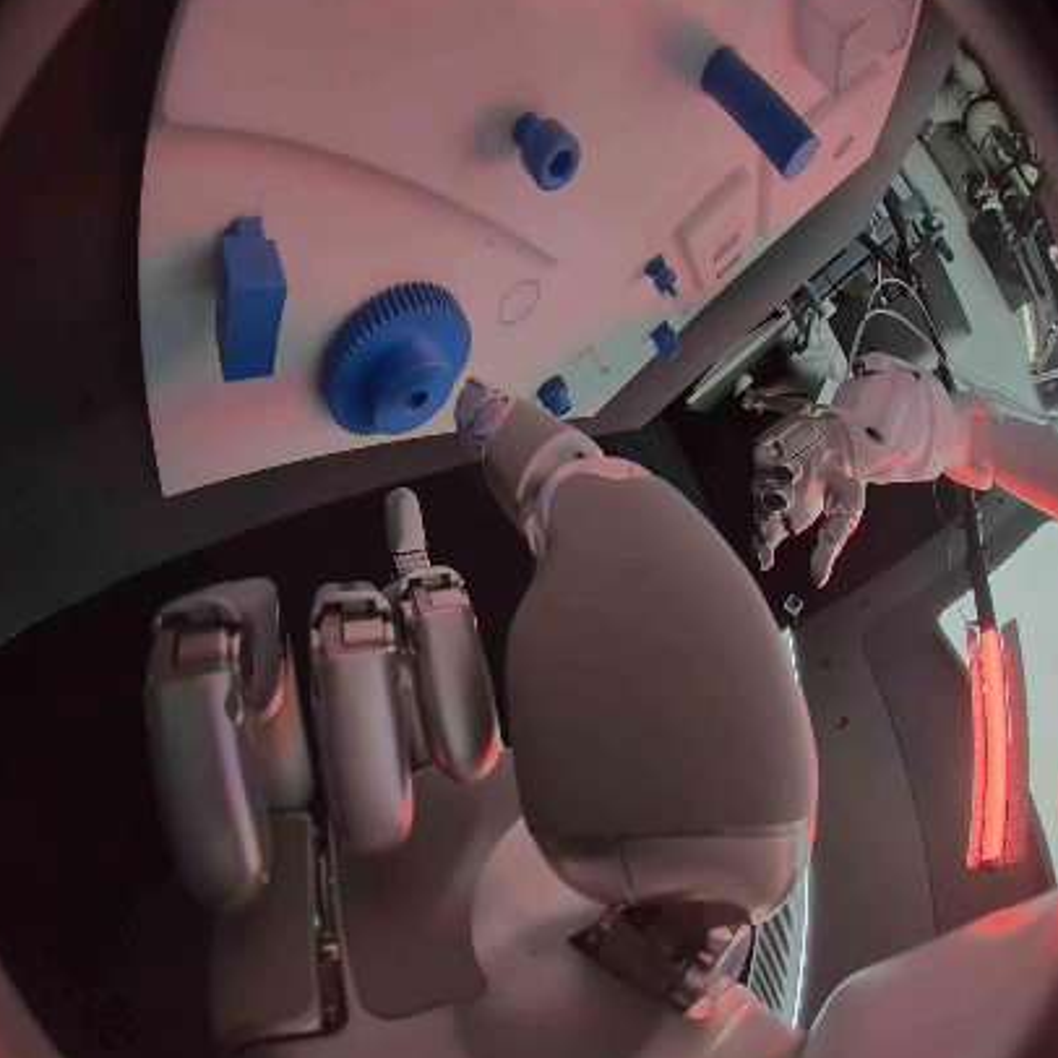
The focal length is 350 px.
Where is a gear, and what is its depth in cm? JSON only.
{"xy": [397, 358], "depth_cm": 10.9}
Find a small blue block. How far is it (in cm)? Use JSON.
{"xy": [251, 298], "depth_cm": 5.1}
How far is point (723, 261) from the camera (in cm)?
19.5
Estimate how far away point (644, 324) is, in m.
0.249
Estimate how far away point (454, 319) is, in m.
0.116
